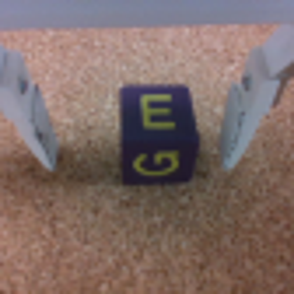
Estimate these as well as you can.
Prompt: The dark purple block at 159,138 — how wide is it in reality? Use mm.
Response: About 30 mm, judging by the image.

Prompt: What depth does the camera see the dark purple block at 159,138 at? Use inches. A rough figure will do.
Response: Somewhere near 6 in.

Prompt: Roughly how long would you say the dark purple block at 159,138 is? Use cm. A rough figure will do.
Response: I make the dark purple block at 159,138 about 4 cm.

